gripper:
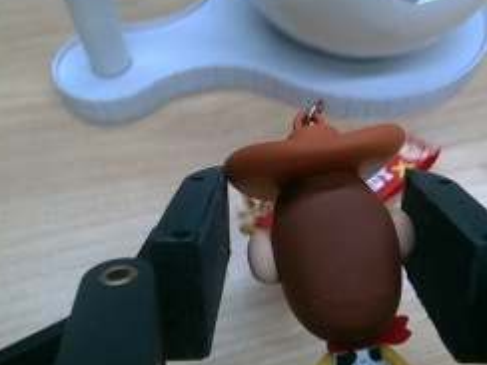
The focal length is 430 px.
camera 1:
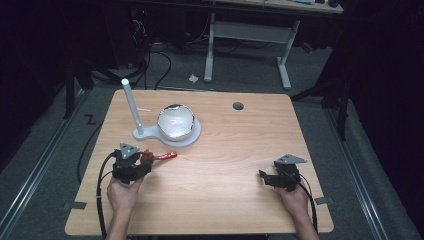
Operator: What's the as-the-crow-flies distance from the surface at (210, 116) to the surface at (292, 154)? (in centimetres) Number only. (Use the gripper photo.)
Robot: 15.6
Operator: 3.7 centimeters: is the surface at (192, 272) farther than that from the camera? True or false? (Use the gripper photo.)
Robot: true
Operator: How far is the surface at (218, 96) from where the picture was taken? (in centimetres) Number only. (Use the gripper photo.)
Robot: 23.3
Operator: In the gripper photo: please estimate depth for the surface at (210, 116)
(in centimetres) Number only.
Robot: 22.6
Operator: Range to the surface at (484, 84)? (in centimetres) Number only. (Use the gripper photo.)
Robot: 23.5
